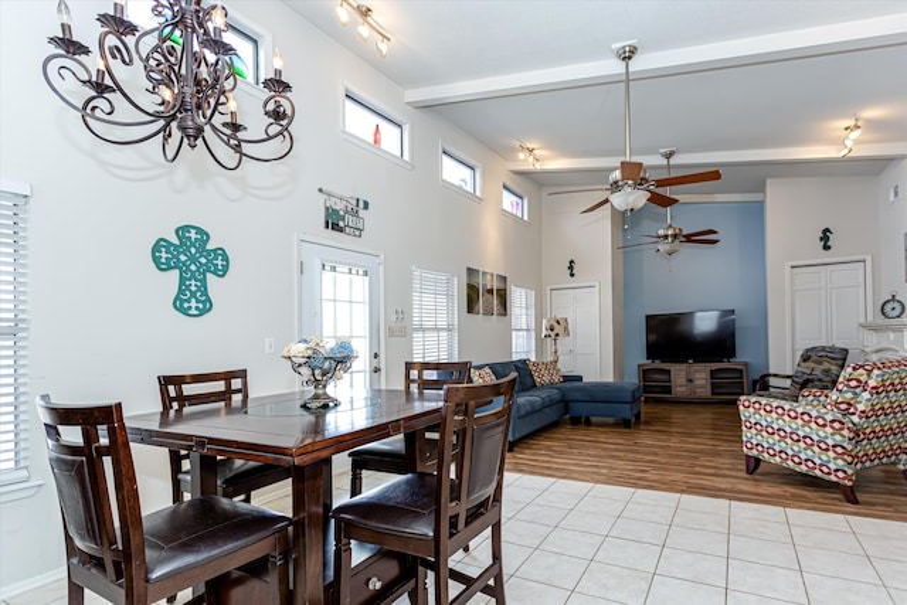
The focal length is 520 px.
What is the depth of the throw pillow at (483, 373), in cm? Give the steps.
Opposite edges: (470, 376), (495, 376)
Real size ≈ 27.9 cm
Size in the image = 495 - 470 = 25 px
Distance = focal length * real size / size in the image = 520 * 27.9 / 25 = 580.3 cm
